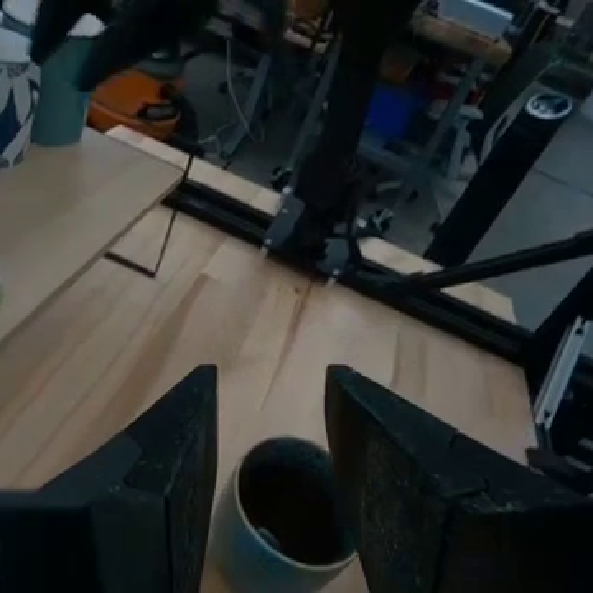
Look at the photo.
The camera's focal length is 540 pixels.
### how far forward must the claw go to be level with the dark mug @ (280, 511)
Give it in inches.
10.2 inches or so.

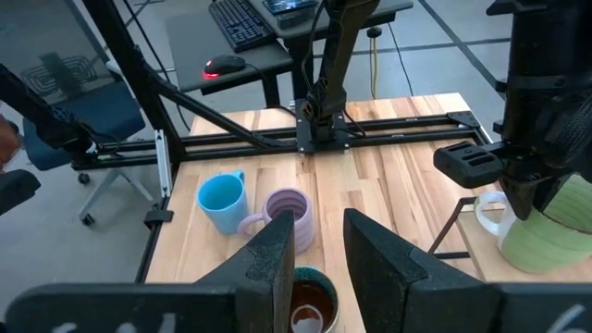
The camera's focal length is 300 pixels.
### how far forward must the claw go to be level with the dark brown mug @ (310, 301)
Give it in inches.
10.8 inches or so.

